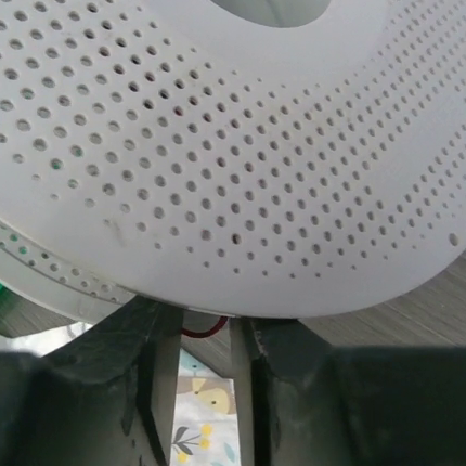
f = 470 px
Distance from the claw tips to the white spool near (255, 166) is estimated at 5.6 centimeters.
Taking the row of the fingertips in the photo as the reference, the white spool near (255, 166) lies above it.
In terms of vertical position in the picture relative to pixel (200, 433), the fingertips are further up.
